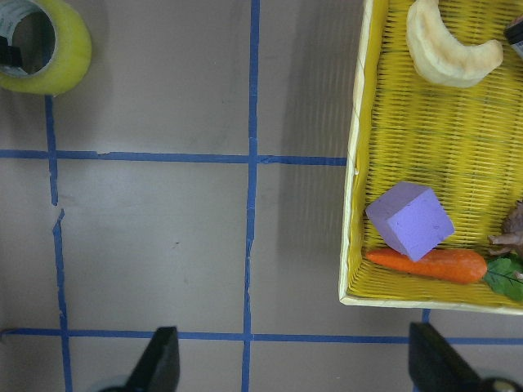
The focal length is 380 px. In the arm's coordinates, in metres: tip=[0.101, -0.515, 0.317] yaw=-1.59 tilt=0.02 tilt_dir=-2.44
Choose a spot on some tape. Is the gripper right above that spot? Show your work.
Tape: pixel (66, 67)
Spot straight below the gripper: (271, 211)
Gap right in the image ≈ -0.221 m
Gap up in the image ≈ 0.174 m
Image right, in the arm's axes = (cos(yaw), sin(yaw)) = (cos(-1.59), sin(-1.59)) = (-0.019, -1.000)
Image up, in the arm's axes = (-sin(yaw), cos(yaw)) = (1.000, -0.019)
Move = gap right * image right + gap up * image up = -0.221 * (-0.019, -1.000) + 0.174 * (1.000, -0.019) = (0.178, 0.218) m
New position = tip + move = (0.101, -0.515) + (0.178, 0.218) = (0.279, -0.297) m
Length of the move = sqrt(0.178^2 + 0.218^2) = 0.281 m
Lined up (within 0.02 m)? 0.281 >= 0.02, so no
